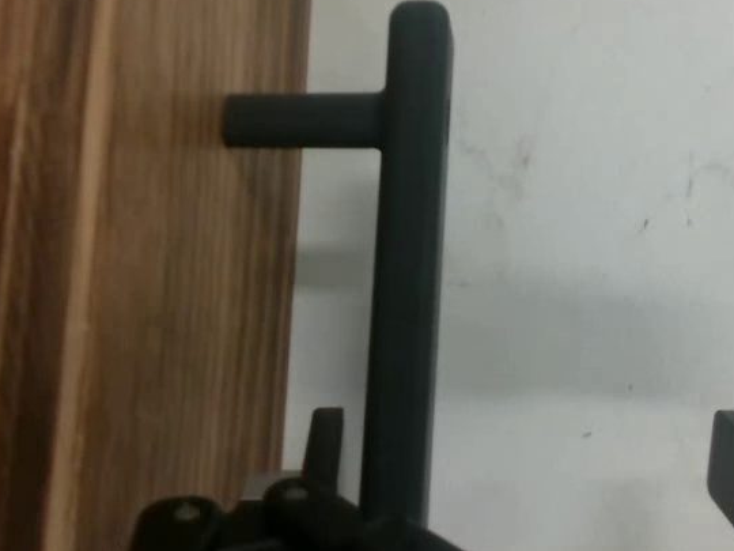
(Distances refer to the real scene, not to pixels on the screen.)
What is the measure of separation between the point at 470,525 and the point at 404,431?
0.247 ft

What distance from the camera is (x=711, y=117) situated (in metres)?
0.249

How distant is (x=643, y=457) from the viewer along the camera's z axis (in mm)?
243

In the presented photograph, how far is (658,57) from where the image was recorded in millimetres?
255

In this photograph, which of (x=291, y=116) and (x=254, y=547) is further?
(x=291, y=116)

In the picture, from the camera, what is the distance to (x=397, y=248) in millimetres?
197

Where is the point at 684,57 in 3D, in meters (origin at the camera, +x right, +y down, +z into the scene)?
(0.097, -0.067, 0.253)

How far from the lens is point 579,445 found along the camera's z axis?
247mm

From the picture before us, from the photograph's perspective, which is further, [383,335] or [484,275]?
[484,275]

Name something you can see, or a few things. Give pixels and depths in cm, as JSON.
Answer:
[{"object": "handle", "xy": [404, 257], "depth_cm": 19.7}]

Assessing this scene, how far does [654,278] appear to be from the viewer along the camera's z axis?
0.812 ft

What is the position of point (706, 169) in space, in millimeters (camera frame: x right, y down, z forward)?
(102, -32, 248)

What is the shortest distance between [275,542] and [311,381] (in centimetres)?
14.6

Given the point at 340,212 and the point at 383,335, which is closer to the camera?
the point at 383,335

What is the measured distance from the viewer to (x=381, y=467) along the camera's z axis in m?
0.193

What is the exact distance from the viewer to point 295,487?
13.1 centimetres

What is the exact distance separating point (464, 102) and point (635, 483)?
5.10 inches

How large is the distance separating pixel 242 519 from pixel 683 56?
0.654 feet
